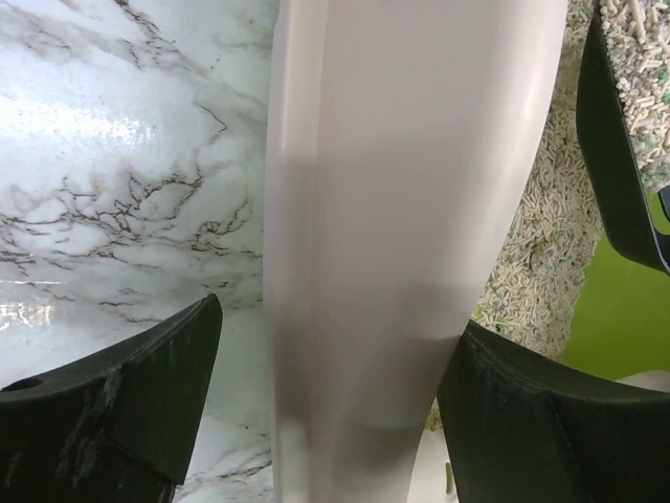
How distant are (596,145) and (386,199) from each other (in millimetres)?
103

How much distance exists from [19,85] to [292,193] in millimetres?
124

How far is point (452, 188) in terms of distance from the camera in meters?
0.094

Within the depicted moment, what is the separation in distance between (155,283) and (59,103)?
0.273 feet

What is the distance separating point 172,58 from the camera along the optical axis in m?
0.176

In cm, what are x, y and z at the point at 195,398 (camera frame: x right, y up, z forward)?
(-4.3, -4.3, 12.3)

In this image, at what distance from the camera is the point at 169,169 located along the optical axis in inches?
7.24

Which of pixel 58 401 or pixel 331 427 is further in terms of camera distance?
pixel 331 427

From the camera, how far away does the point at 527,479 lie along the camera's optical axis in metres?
0.072

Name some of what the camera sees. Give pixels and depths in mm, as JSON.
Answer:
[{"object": "granules", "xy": [545, 240], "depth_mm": 285}]

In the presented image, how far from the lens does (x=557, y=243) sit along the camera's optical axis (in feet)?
0.948

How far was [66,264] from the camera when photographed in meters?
0.173

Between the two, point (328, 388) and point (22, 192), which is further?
point (22, 192)

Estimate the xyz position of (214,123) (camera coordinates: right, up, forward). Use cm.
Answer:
(-5.7, 6.2, 18.9)

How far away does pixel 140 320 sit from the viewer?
19.0cm

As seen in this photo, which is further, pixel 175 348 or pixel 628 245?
pixel 628 245

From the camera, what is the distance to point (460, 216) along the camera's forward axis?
0.095 metres
